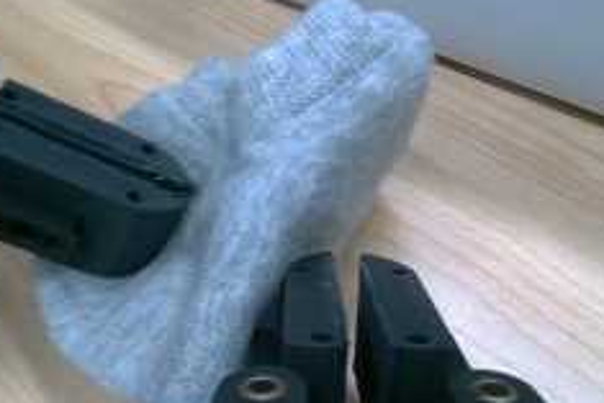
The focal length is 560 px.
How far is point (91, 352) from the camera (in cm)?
11.1
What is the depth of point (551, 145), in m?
0.15
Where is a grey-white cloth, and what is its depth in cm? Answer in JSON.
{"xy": [284, 129], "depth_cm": 8.8}
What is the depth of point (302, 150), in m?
0.09
